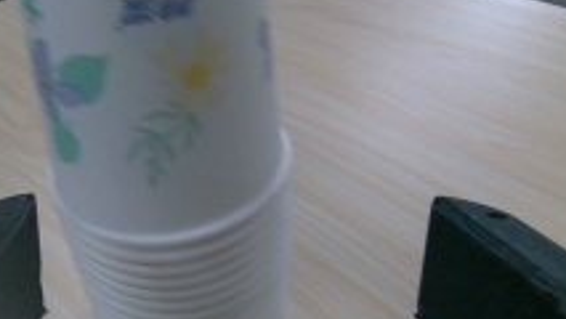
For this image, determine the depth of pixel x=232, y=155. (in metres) 0.142 m.
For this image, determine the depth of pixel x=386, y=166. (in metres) 0.330 m.
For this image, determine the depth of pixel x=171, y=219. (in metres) 0.145 m.
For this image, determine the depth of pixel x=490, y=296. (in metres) 0.088 m.
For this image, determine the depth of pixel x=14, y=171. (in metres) 0.322 m.
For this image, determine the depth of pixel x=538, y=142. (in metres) 0.347 m.
